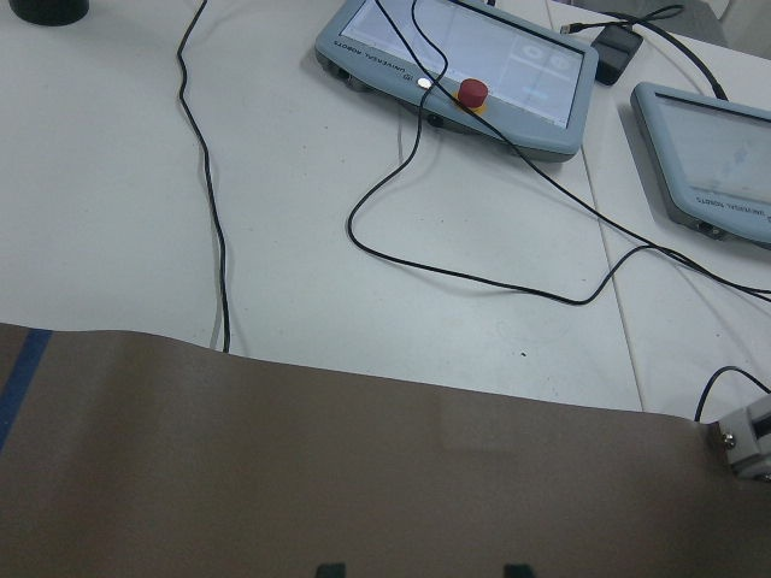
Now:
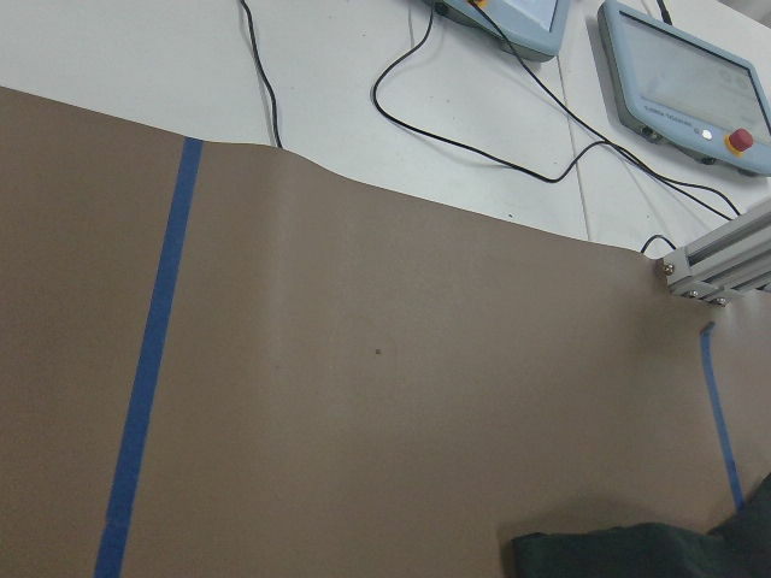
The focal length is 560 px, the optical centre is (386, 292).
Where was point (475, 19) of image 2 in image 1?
[472, 127]
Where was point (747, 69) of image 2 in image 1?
out of view
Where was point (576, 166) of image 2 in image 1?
[612, 280]
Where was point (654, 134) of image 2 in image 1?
[715, 229]
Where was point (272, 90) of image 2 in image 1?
[223, 238]
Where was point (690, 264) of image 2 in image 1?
[757, 435]
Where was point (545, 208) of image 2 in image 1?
[571, 340]
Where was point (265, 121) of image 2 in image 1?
[213, 273]
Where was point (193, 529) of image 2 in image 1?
out of view
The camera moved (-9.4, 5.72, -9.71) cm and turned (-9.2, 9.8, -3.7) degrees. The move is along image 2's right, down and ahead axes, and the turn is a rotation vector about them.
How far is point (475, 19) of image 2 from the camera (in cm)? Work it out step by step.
Match in image 1: (472, 127)
Lens distortion: small
Without the rotation = (472, 127) rotated by (9.2, -9.8, 3.7) degrees = (392, 30)
Disparity in x = 392 - 475 = -83 px
Pixels from centre = 392 - 386 = 6 px
Depth = (focal length * move right - pixels from centre * move ahead) / disparity = (560 * (-9.4) - 6 * (-9.71)) / (-83) = (-5264 - (-58.26)) / (-83) = -5205.74 / (-83) = 62.7 cm
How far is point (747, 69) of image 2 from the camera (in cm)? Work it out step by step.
Match in image 1: out of view, so can't triangulate
Depth by eye ≈ 85.1 cm
